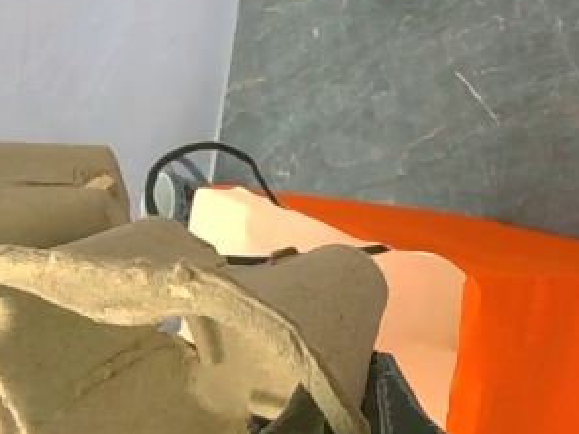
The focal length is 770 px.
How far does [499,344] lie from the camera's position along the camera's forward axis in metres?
0.31

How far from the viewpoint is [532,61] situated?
60.1 centimetres

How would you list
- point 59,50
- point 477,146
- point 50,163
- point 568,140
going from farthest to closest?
point 59,50
point 477,146
point 568,140
point 50,163

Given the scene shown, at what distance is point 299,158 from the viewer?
81.1 centimetres

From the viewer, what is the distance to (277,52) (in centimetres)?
86.0

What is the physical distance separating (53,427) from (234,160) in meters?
0.74

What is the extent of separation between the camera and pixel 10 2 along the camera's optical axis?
843 millimetres

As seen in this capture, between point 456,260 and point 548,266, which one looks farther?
point 548,266

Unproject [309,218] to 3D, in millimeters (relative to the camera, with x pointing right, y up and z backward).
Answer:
(10, -1, -384)

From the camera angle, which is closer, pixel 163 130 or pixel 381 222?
pixel 381 222

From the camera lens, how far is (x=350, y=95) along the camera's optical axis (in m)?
0.76

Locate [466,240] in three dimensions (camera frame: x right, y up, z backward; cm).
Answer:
(9.6, -1.3, -41.2)

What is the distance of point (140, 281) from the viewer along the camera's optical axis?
0.12m

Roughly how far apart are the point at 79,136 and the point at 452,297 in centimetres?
68.1

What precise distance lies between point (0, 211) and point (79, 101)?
748mm

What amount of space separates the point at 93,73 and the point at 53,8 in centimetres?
7.9

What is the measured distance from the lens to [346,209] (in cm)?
44.7

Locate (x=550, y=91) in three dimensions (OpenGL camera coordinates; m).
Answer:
(0.203, 0.098, -0.585)

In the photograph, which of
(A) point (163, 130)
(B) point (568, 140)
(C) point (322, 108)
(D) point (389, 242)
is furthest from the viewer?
(A) point (163, 130)

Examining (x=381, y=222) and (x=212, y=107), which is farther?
(x=212, y=107)

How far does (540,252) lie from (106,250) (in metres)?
0.33

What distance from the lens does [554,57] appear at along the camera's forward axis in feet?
1.92

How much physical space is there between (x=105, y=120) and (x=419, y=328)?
0.67 metres
